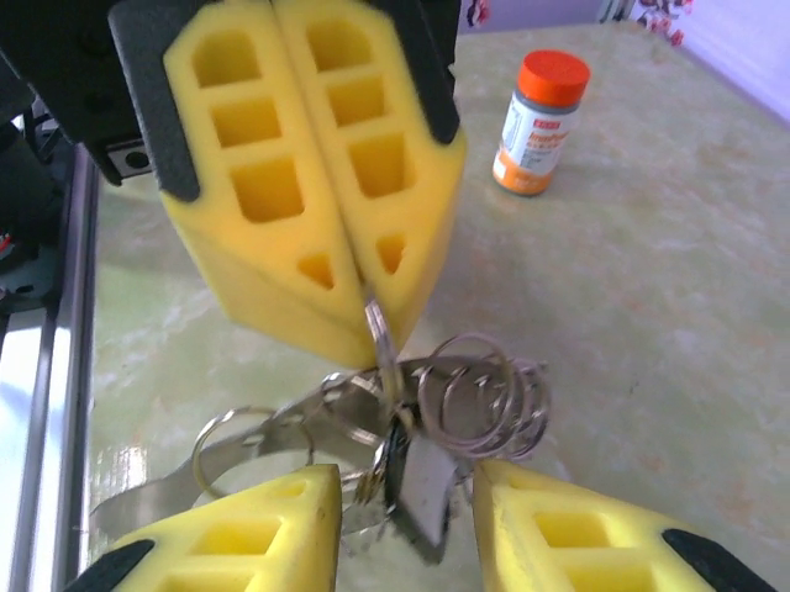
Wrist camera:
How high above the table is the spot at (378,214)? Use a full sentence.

Relative to the table, the height of the spot at (378,214) is 0.226 m.

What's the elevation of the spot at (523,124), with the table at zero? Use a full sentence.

The spot at (523,124) is 0.069 m above the table.

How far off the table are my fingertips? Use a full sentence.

The tool tip's height over the table is 0.184 m.

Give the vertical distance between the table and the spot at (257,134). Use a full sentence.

Relative to the table, the height of the spot at (257,134) is 0.230 m.

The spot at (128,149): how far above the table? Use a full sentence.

Measured up from the table, the spot at (128,149) is at 0.199 m.

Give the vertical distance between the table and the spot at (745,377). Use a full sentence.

The spot at (745,377) is 0.000 m above the table.

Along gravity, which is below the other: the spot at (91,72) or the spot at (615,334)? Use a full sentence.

Of the spot at (91,72) and the spot at (615,334), the spot at (615,334) is lower.

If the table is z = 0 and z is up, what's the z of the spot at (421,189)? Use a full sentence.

Relative to the table, the height of the spot at (421,189) is 0.228 m.

